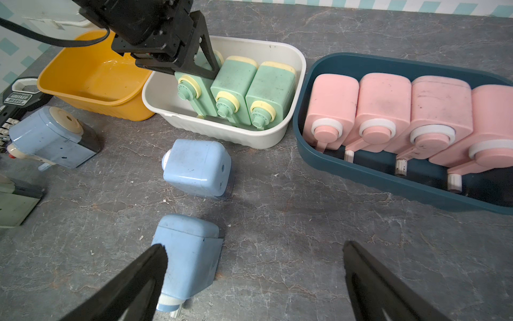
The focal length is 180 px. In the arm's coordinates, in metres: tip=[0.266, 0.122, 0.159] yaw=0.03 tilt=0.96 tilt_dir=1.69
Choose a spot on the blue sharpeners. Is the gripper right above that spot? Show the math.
Blue sharpeners: at (197, 167)
Going straight down, the gripper lands at: (269, 257)
Error right in the image ≈ -0.074 m
Error up in the image ≈ 0.084 m
Image right, in the arm's axes = (cos(yaw), sin(yaw)) = (cos(0.03), sin(0.03)) = (1.000, 0.030)
Image up, in the arm's axes = (-sin(yaw), cos(yaw)) = (-0.030, 1.000)
Move = error right · image right + error up · image up = -0.074 · (1.000, 0.030) + 0.084 · (-0.030, 1.000) = (-0.077, 0.082) m
Goal = tip + move = (0.266, 0.122) + (-0.077, 0.082) = (0.189, 0.204) m
Length of the move = √((-0.077)² + 0.082²) = 0.112 m
Lined up (within 0.02 m)? 0.112 ≥ 0.02, so no
